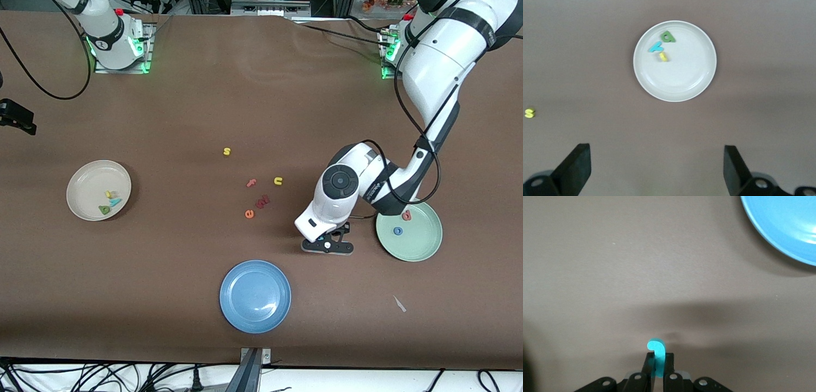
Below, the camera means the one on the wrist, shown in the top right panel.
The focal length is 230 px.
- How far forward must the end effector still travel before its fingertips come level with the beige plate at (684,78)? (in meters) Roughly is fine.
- Estimated 0.41 meters.
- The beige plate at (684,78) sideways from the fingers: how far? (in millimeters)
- Close to 41 millimeters to the right.
